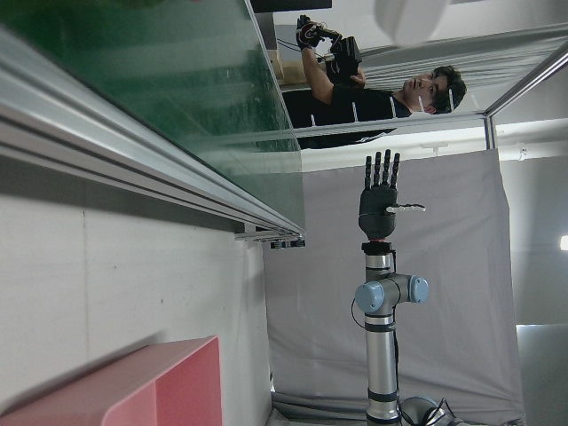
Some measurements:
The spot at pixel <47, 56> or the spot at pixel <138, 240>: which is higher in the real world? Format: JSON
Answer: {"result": "spot at pixel <47, 56>"}
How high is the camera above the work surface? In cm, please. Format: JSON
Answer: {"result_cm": 28.9}
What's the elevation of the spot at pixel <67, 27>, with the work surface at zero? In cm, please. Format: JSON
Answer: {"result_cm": 20.4}
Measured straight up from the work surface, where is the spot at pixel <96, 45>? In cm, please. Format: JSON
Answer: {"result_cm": 20.4}
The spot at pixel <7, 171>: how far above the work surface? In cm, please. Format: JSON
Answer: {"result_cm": 0.0}
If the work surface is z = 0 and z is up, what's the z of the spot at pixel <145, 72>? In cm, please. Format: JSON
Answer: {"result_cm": 20.4}
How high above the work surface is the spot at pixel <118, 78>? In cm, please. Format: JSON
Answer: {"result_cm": 20.4}
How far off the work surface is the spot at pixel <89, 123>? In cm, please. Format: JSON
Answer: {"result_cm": 20.0}
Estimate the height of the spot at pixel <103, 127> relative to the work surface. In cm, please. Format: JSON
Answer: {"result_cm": 20.1}
